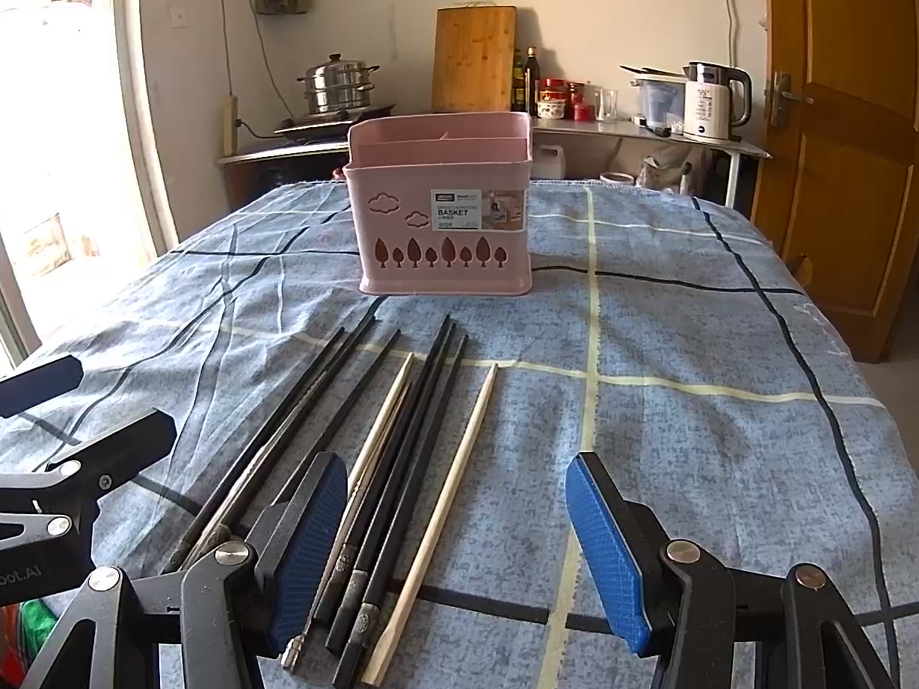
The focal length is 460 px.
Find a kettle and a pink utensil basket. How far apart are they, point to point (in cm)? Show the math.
Kettle: pixel (707, 90), depth ≈ 98.1 cm
Pink utensil basket: pixel (437, 187), depth ≈ 33.2 cm
Gap across the image ≈ 92.6 cm
Depth gap = 98.1 − 33.2 = 64.9 cm
Straight-line distance = √(gap across the image² + depth gap²) = √(92.6² + 64.9²) = 113.1 cm
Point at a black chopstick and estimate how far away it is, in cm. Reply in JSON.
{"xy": [387, 558], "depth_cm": 17.9}
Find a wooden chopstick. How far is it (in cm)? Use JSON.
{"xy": [375, 669], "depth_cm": 13.6}
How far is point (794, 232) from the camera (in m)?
1.183
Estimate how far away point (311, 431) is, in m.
0.250
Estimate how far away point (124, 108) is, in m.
1.068
